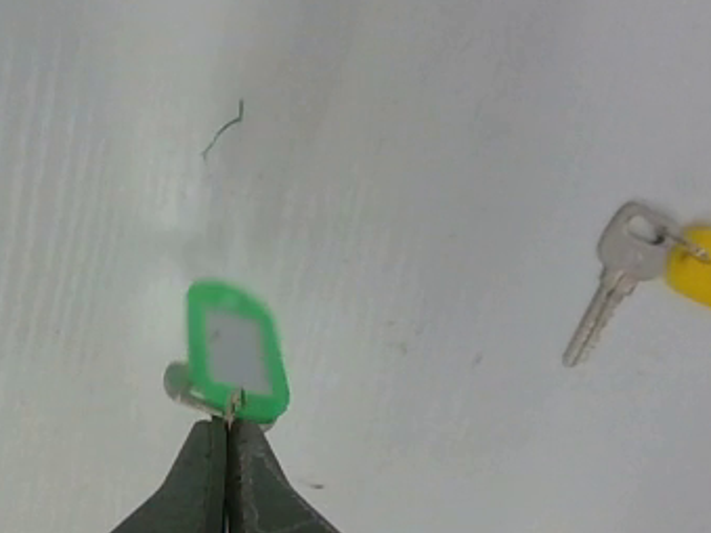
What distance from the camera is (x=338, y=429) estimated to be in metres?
0.246

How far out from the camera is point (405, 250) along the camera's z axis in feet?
0.779

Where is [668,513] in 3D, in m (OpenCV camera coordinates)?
(0.114, 0.091, 0.310)

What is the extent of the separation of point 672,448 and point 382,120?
6.48 inches

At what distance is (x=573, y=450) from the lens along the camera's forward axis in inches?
11.15

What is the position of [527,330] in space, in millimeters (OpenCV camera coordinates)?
(52, 20, 261)

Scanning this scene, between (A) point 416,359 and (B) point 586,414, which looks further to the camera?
(B) point 586,414

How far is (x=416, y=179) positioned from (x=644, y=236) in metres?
0.081

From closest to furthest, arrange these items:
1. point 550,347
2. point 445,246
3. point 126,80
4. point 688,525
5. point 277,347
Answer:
point 126,80 → point 277,347 → point 445,246 → point 550,347 → point 688,525

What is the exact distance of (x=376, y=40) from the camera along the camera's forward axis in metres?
0.217

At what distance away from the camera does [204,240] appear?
214 millimetres

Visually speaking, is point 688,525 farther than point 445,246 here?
Yes

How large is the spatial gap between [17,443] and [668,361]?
21.0cm

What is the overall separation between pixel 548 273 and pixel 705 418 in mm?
93

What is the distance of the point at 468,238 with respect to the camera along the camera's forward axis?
9.60 inches

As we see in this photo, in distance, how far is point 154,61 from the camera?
0.645 ft

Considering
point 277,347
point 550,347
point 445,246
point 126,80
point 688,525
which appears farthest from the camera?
point 688,525

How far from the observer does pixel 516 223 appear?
24.9 centimetres

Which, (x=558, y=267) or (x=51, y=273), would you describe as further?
(x=558, y=267)

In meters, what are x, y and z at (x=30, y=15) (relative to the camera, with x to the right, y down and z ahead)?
(-0.074, -0.057, 0.183)

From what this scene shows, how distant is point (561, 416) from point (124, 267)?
15.2cm

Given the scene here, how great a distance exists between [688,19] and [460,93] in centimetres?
7.2

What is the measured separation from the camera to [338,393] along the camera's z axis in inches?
9.55
